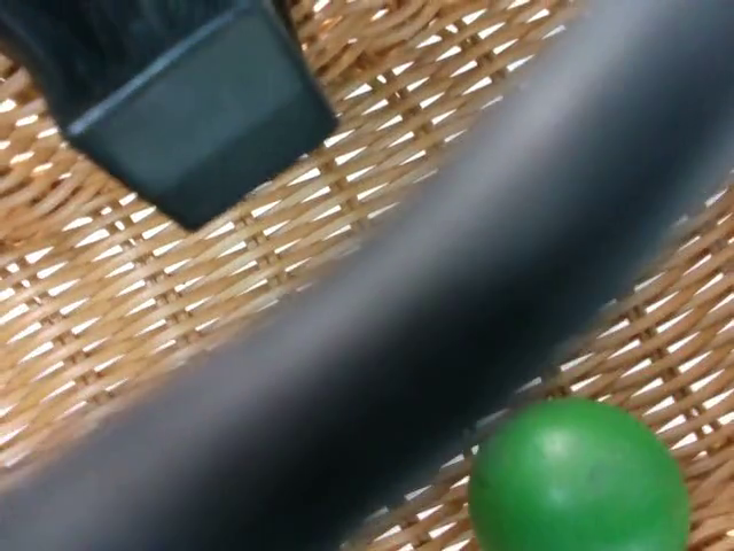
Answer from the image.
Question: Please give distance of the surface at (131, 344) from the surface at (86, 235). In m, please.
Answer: Approximately 0.044 m.

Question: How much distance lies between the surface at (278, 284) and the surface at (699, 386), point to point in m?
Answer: The distance is about 0.151 m.

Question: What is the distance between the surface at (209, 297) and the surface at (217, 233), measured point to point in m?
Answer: 0.024 m or so.

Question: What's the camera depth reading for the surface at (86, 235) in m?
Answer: Estimated at 0.258 m.

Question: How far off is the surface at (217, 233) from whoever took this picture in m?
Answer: Around 0.257 m.

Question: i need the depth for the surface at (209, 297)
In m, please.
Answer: I'd estimate 0.255 m.

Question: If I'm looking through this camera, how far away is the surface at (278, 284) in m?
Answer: The surface at (278, 284) sits about 0.255 m away.

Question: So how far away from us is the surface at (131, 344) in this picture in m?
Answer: The depth is 0.254 m.

